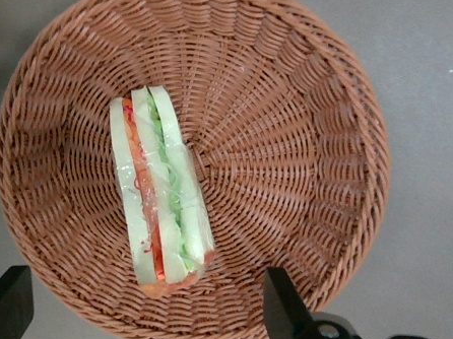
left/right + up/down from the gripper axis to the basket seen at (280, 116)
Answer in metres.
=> Right by 0.092 metres, up by 0.051 metres
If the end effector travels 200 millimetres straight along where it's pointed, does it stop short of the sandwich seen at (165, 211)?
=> No
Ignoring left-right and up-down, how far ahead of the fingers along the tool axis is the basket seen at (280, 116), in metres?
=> Approx. 0.158 metres
